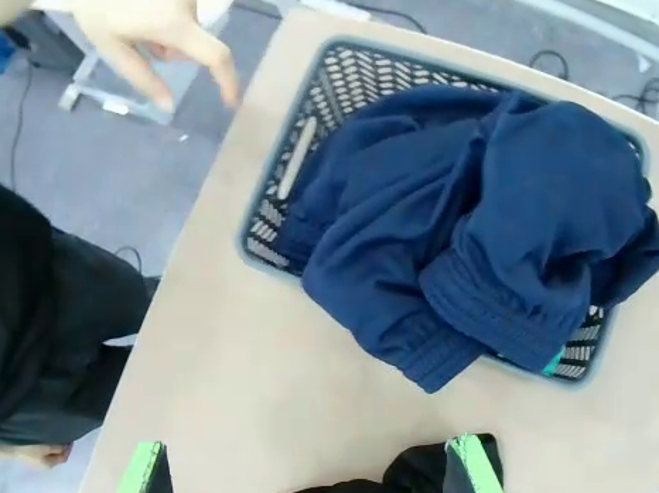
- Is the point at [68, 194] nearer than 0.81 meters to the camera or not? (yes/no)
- no
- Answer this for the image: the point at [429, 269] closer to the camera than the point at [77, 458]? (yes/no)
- yes
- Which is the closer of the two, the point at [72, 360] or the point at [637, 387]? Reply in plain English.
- It looks like the point at [637, 387] is nearer.
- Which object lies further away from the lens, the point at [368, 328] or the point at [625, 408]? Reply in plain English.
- I'd go with the point at [625, 408].
